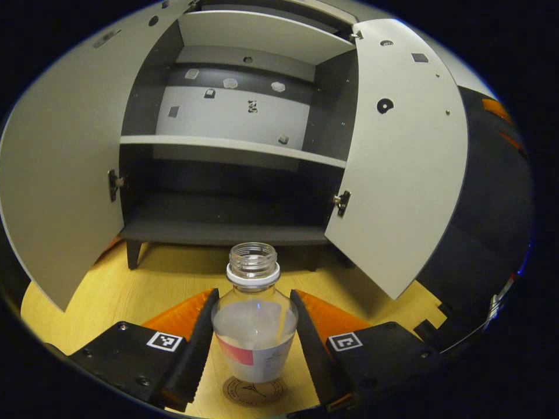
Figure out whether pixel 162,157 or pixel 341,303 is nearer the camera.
pixel 341,303
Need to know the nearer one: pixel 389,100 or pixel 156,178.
pixel 389,100
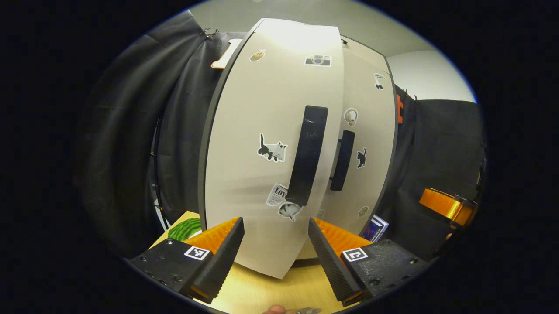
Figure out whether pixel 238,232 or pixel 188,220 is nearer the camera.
pixel 238,232
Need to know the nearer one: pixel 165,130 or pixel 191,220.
pixel 191,220
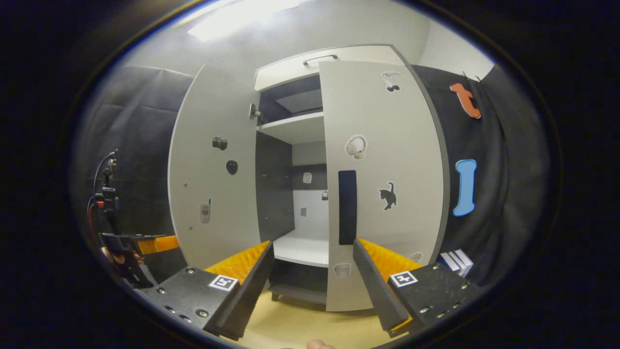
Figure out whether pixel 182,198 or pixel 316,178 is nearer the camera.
pixel 182,198
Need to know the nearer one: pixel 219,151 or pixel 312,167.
pixel 219,151
